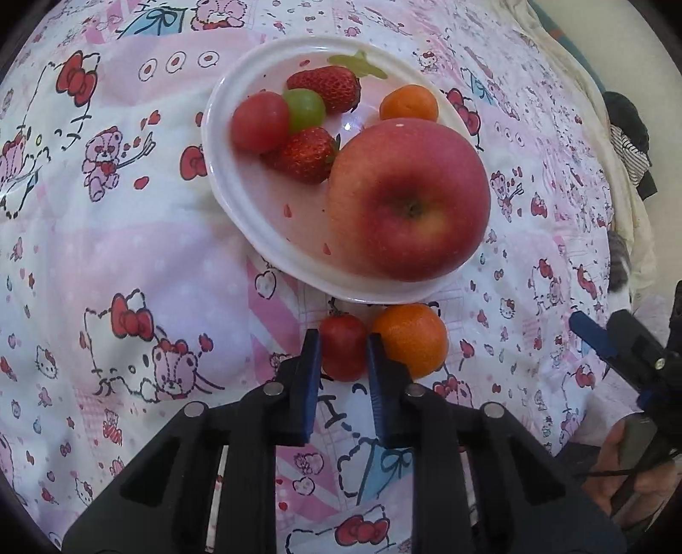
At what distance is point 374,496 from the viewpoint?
11.1 cm

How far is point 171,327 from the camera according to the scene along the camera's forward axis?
0.096m

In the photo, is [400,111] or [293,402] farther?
[400,111]

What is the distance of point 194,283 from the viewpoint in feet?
0.347

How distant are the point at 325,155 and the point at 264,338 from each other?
0.319 feet

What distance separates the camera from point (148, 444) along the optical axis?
0.153ft

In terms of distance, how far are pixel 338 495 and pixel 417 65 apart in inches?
12.95

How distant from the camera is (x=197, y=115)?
0.114m

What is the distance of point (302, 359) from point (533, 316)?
22.1cm

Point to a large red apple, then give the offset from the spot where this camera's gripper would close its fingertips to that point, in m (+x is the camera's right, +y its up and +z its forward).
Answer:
(409,200), offset (0.026, 0.062, -0.036)

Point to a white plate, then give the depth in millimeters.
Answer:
(222, 171), 105 millimeters

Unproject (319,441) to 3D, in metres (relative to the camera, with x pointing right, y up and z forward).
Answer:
(-0.012, -0.084, 0.111)

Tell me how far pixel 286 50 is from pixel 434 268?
16.8 centimetres

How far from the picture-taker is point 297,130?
0.126 metres

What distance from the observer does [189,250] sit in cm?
10.4

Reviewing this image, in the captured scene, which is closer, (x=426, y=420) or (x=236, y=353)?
(x=426, y=420)

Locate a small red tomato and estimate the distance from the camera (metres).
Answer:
[343,347], 0.118 metres

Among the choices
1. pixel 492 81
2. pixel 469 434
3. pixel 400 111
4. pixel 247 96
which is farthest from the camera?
pixel 492 81

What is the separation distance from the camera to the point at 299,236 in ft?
0.439

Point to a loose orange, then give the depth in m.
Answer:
(411, 339), 0.121 m

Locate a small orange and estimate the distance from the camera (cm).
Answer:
(409, 105), 14.7 cm

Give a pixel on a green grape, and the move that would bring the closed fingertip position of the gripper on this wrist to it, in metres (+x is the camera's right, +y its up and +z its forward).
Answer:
[305, 109], offset (-0.021, 0.127, -0.005)

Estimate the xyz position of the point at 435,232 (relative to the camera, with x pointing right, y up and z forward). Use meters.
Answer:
(0.035, 0.016, 0.096)
